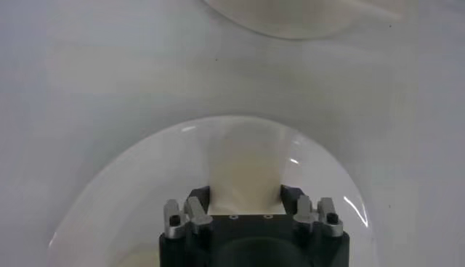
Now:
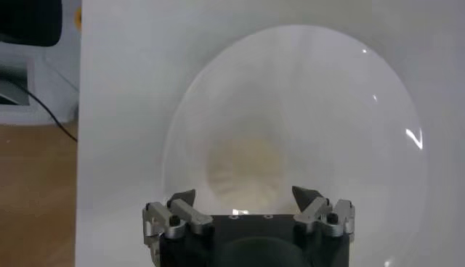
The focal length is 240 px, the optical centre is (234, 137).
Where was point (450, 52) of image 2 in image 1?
[408, 123]
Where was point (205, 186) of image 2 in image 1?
out of view
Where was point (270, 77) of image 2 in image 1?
[189, 171]
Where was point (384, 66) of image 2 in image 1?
[328, 153]
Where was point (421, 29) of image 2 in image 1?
[376, 99]
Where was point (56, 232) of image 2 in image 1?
out of view
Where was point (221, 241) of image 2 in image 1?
on the gripper
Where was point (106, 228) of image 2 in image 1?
out of view
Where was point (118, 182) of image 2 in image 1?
out of view
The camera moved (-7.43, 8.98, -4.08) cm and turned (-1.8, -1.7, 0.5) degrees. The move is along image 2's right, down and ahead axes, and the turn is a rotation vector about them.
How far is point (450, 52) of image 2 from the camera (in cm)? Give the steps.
Match in image 1: (408, 123)
Lens distortion: small
With the camera's turn undone = (408, 123) rotated by (1.8, 1.7, -0.5) degrees = (419, 113)
Parallax in y = 113 − 52 = 61 px
Pixels from centre = 113 − 137 = -24 px
Depth = (focal length × move down − pixels from centre × move ahead) / parallax = (240 × 8.98 − (-24) × (-4.08)) / 61 = (2155.2 − 97.92) / 61 = 2057.28 / 61 = 33.7 cm
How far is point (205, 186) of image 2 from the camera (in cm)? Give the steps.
Match in image 1: out of view, so can't triangulate
Estimated depth ≈ 24.9 cm
